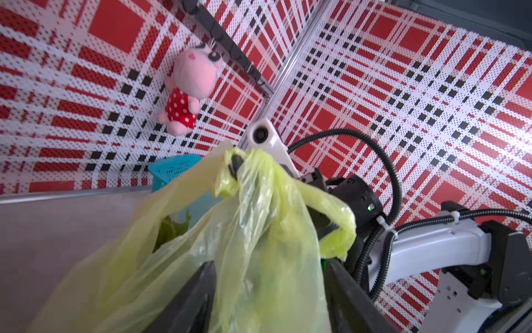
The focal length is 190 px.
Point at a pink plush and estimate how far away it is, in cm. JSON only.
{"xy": [191, 82], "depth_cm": 40.1}
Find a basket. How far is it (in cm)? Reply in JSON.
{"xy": [170, 167], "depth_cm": 54.4}
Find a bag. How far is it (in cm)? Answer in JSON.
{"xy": [253, 232], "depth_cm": 11.2}
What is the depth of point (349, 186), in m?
0.24
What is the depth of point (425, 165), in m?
0.63
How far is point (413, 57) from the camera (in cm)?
65.0
